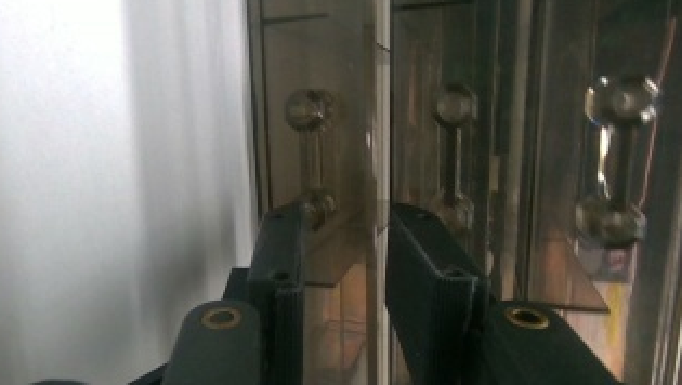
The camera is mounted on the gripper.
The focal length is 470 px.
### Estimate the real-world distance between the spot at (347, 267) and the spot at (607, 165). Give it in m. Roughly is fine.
0.06 meters

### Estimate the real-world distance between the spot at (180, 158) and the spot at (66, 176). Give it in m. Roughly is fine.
0.03 meters

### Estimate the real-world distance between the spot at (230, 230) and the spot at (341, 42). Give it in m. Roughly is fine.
0.05 meters

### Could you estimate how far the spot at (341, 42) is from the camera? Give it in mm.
102 millimeters

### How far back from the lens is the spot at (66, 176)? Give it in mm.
69 millimeters

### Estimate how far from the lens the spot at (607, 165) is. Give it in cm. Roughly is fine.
9 centimeters

